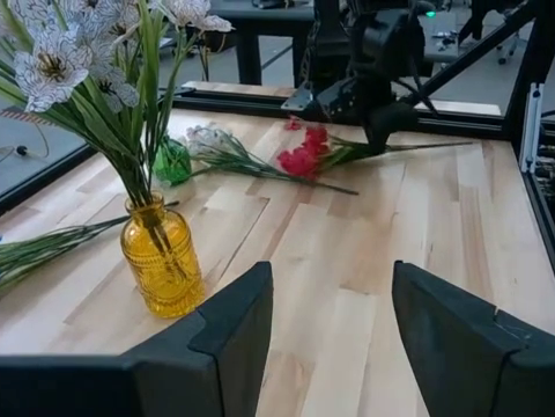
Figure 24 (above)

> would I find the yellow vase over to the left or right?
left
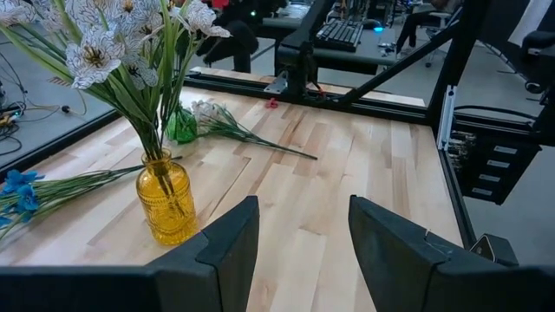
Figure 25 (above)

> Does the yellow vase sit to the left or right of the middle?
left
